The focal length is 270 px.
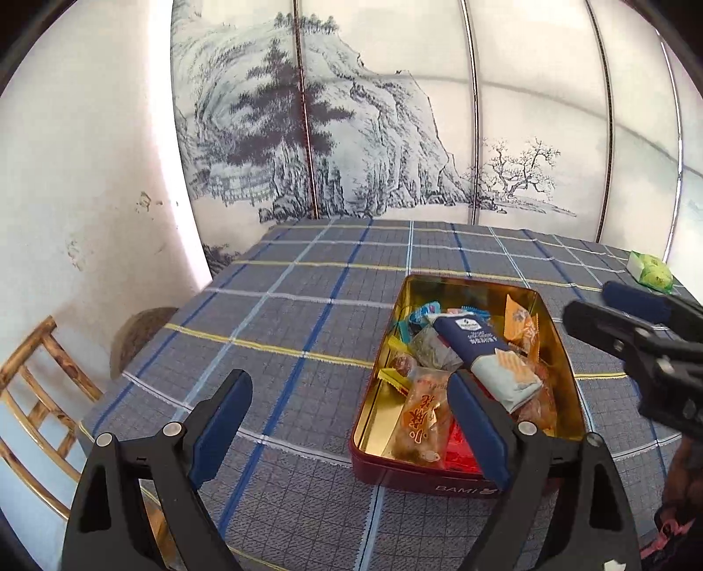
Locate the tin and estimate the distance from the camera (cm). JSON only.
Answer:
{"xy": [440, 477], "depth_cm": 13.2}

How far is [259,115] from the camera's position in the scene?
2.141 feet

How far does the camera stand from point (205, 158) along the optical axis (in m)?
0.743

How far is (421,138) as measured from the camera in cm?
65.4

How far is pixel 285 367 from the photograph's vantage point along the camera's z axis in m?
0.279

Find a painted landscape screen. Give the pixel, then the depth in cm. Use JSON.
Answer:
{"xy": [352, 132], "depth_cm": 66.8}

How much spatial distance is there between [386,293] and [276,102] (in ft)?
2.226

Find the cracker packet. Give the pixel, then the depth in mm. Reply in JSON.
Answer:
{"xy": [483, 352], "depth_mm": 201}

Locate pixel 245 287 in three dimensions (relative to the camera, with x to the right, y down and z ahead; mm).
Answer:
(-176, -18, 432)

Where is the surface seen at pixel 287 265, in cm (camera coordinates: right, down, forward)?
(-11.7, -6.1, 49.4)

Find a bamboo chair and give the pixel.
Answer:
(35, 387)

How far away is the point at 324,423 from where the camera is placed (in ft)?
0.722

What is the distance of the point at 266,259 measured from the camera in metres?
0.527

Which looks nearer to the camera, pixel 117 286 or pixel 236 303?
pixel 236 303

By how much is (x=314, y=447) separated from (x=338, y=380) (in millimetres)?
77

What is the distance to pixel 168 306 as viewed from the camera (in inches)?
34.64

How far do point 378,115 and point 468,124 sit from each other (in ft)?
0.855

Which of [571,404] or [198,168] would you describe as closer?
[571,404]

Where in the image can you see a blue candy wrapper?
[422, 312]

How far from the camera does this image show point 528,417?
0.561 ft

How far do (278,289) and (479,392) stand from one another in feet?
1.224

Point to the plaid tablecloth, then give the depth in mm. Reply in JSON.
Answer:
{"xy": [281, 316], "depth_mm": 357}

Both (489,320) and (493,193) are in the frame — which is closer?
(489,320)
